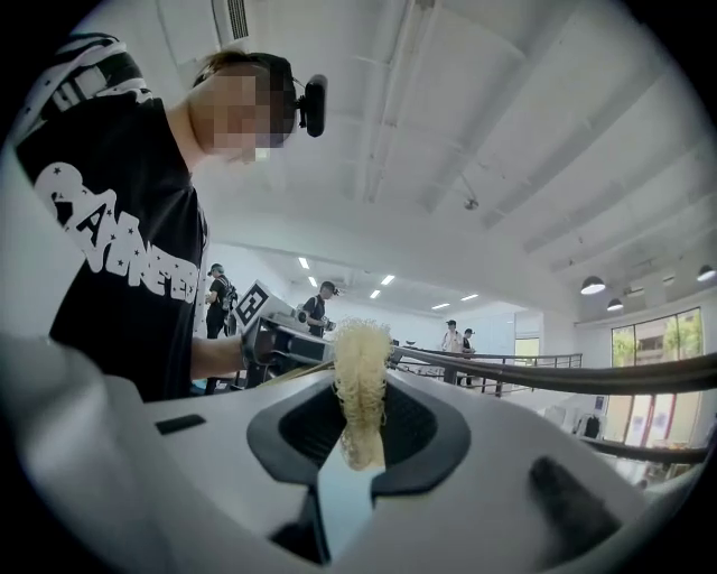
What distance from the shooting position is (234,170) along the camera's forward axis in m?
2.311

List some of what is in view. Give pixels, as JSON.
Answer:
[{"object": "scrubber", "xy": [362, 386]}]

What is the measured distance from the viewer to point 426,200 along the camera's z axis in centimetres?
299.5

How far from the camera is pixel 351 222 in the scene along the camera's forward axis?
2968mm

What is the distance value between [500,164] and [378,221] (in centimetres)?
233.5

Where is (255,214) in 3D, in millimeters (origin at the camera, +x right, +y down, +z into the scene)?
(-2023, -1380, 2761)

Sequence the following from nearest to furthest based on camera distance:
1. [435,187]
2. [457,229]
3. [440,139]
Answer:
1. [440,139]
2. [435,187]
3. [457,229]

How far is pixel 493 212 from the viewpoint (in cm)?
291.0

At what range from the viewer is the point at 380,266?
2918mm

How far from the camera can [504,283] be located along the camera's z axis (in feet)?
10.664

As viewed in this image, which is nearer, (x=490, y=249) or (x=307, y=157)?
(x=307, y=157)

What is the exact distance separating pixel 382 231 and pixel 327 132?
1845 millimetres

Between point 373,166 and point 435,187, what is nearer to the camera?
point 373,166

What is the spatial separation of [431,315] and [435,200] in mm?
4343

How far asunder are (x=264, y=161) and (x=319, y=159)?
0.949 metres

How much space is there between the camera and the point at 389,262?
2954mm

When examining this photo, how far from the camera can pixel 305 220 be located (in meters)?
2.861

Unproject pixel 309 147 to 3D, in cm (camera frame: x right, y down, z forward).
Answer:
(-82.2, -217.4, 212.9)
